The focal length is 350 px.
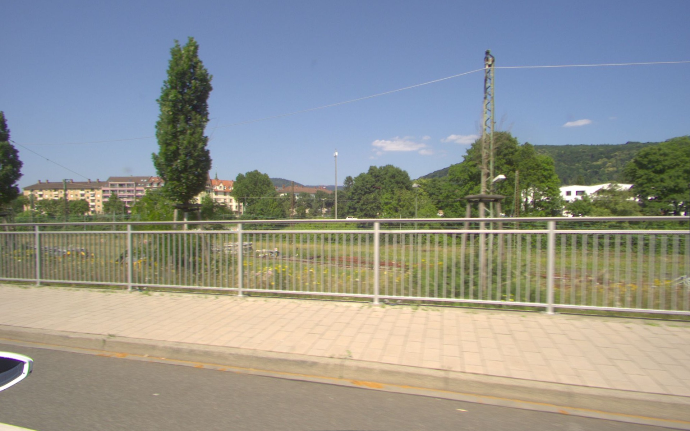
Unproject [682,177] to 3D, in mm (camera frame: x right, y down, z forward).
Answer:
(61657, -7840, 64523)

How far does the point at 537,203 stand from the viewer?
73.2 m

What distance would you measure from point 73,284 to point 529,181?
79.4 meters

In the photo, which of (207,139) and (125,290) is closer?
(125,290)

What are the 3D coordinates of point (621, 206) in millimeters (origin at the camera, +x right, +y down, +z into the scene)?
(52303, -2822, 66804)

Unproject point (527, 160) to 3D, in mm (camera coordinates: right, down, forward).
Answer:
(38434, -12572, 74733)

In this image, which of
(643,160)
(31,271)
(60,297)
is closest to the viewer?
(60,297)

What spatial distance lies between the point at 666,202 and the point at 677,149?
34.5 ft

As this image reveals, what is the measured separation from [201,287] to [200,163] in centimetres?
298

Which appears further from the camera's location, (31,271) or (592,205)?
(592,205)

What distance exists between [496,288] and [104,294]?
7117 millimetres

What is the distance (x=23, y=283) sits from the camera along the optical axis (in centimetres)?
784

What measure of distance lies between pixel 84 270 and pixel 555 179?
278ft

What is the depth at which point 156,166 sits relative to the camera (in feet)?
27.5

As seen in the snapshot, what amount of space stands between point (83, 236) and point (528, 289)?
8.67 m

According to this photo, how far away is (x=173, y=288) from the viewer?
7.06 meters

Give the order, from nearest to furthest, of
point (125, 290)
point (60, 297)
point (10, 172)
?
1. point (60, 297)
2. point (125, 290)
3. point (10, 172)

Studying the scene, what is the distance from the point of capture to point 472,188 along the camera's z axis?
78566 millimetres

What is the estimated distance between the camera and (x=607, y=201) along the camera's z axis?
68812 mm

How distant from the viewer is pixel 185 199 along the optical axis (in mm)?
8910

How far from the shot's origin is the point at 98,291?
679 centimetres

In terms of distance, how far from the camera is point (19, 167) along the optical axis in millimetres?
11071
